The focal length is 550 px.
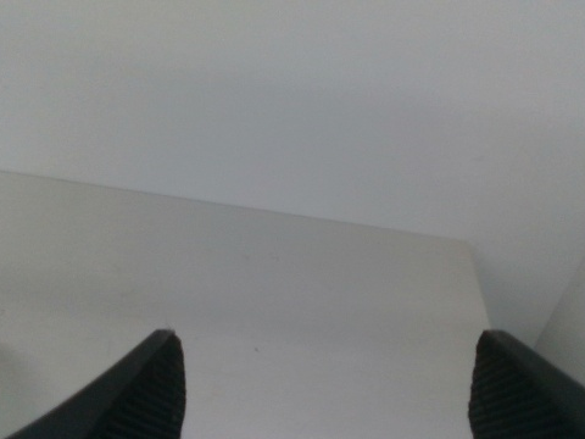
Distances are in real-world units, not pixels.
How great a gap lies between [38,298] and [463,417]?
0.396 meters

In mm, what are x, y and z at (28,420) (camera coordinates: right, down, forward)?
(-197, 150, 420)

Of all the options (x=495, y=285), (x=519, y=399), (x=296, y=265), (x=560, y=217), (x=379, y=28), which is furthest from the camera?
(x=495, y=285)

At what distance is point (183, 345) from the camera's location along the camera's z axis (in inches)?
19.52

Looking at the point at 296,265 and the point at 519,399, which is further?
the point at 296,265

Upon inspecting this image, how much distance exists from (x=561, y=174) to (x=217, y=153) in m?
0.397

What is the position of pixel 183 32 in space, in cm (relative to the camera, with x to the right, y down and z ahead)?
(-10.9, -18.7, 55.6)

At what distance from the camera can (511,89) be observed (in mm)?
583

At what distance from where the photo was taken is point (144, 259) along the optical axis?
0.579m

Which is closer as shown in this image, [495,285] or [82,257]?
[82,257]

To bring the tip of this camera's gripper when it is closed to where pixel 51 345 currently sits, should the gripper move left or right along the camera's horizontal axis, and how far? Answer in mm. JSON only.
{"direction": "left", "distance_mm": 214}

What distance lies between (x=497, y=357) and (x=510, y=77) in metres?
0.538

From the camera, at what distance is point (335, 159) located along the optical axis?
635 mm

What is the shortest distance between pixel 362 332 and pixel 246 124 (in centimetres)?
25.8

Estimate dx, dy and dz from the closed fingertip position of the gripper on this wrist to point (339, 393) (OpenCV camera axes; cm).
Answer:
(3.2, 11.9, 35.8)

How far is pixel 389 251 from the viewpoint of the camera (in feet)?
2.125

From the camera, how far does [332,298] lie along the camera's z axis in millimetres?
572

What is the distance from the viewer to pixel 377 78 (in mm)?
581

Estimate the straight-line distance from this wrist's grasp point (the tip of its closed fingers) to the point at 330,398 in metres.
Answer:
0.373

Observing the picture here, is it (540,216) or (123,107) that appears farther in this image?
(540,216)

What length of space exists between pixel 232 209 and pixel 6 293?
25.7 cm

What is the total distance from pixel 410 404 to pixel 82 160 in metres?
0.450

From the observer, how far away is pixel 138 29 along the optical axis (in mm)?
556

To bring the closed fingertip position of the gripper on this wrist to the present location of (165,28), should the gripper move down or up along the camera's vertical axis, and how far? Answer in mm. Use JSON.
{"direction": "up", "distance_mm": 222}

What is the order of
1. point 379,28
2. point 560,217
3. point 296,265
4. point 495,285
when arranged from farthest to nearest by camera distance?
point 495,285, point 560,217, point 296,265, point 379,28

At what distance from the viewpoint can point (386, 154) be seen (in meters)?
0.629

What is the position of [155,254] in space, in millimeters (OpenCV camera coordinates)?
(-145, 37, 588)
